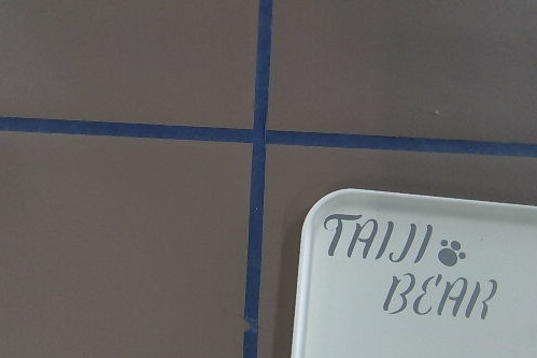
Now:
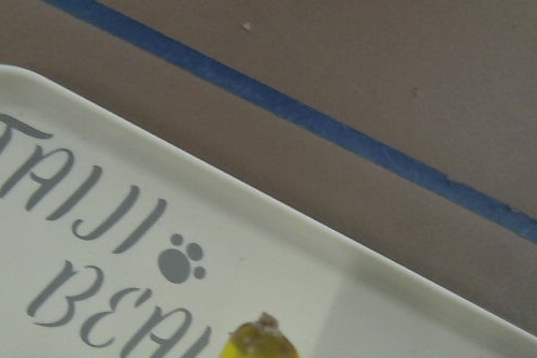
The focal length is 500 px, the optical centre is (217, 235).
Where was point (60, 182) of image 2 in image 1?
[374, 237]
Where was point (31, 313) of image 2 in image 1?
[386, 309]
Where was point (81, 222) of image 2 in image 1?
[392, 253]
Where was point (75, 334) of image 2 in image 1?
[411, 311]
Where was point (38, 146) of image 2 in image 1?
[357, 224]
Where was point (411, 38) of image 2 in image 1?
[528, 78]
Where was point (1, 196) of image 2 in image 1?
[349, 256]
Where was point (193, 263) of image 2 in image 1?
[457, 252]
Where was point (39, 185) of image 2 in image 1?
[365, 243]
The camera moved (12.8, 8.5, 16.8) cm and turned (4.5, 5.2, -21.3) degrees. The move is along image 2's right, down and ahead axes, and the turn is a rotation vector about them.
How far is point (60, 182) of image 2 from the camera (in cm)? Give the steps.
Same point in image 1: (374, 237)
Lens distortion: small
Corrected for the turn = (374, 237) rotated by (-4.5, -5.2, 21.3) degrees = (309, 323)
Disparity in x = 309 − 60 = 249 px
Pixels from centre = 309 − 217 = 92 px
Depth = (focal length × move right − pixels from centre × move ahead) / disparity = (500 × 12.8 − 92 × 16.8) / 249 = (6400 − 1545.6) / 249 = 4854.4 / 249 = 19.5 cm
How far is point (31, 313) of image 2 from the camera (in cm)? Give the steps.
Same point in image 1: (386, 309)
Lens distortion: small
Corrected for the turn = (386, 309) rotated by (-4.5, -5.2, 21.3) degrees = (295, 395)
Disparity in x = 295 − 31 = 264 px
Pixels from centre = 295 − 217 = 78 px
Depth = (focal length × move right − pixels from centre × move ahead) / disparity = (500 × 12.8 − 78 × 16.8) / 264 = (6400 − 1310.4) / 264 = 5089.6 / 264 = 19.3 cm
